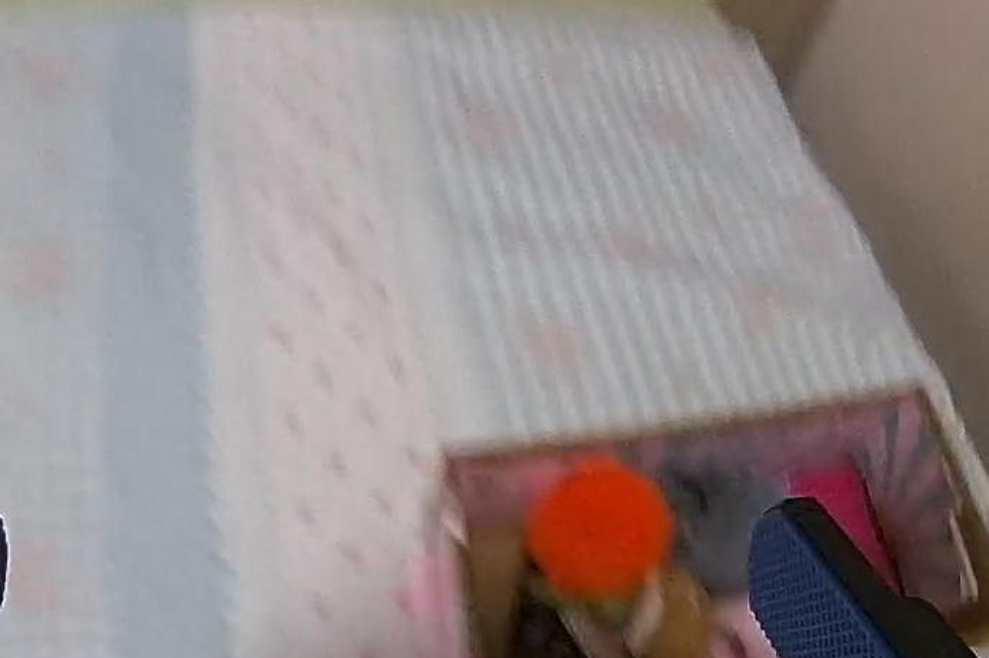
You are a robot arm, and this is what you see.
Prompt: What's the camera's distance to the orange fluffy pompom in inches?
Response: Estimated at 16.7 inches.

Prompt: Would a 2 inches slot accommodate the orange fluffy pompom widthwise?
Response: Nope

